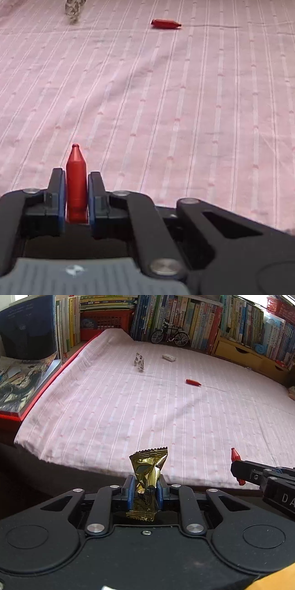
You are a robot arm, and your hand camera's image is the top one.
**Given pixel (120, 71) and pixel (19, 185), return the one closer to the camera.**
pixel (19, 185)

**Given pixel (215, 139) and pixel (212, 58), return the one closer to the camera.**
pixel (215, 139)

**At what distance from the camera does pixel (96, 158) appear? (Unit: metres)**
roughly 0.326 m

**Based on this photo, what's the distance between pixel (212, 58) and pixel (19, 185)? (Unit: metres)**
roughly 0.281 m

